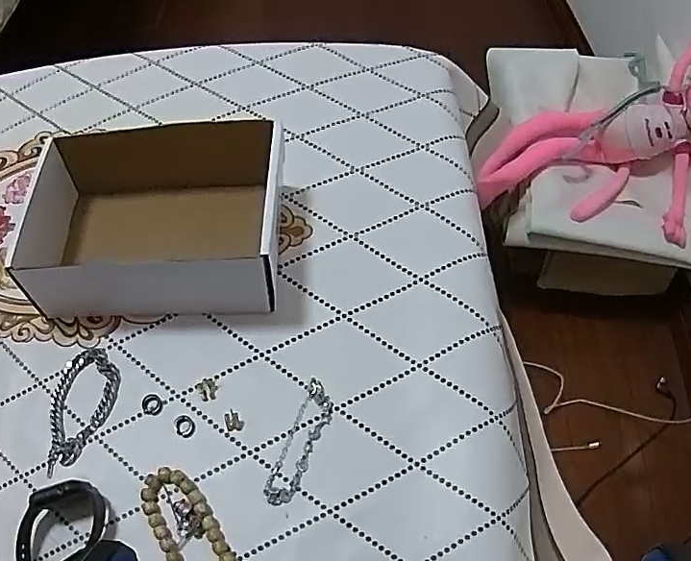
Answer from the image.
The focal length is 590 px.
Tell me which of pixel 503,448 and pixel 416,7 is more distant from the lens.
Pixel 416,7
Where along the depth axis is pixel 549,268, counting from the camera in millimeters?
826 mm
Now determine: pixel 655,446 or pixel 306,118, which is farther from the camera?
Pixel 655,446
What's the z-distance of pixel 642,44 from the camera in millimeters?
982 mm
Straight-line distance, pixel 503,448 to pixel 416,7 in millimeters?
1297 mm
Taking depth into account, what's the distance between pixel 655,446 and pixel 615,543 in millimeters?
174 mm
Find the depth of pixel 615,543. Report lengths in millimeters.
738 mm
